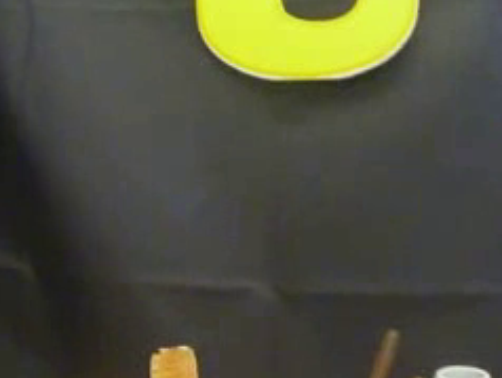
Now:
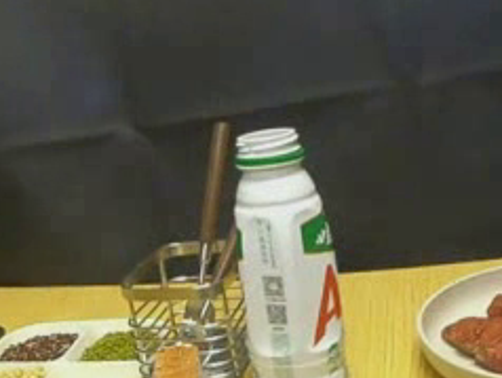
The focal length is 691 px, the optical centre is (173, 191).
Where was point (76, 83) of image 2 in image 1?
[224, 230]
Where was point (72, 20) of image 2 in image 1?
[234, 166]
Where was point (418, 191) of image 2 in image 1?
out of view
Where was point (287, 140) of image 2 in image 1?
out of view
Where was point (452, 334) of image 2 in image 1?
out of view
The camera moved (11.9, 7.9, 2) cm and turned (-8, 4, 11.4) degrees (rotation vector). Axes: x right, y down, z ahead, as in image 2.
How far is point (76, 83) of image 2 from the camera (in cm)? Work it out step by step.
Match in image 1: (224, 230)
Lens distortion: too large to triangulate
Estimated depth ≈ 81.9 cm
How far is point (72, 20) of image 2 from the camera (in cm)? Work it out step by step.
Match in image 1: (234, 166)
Lens distortion: too large to triangulate
Estimated depth ≈ 80.8 cm
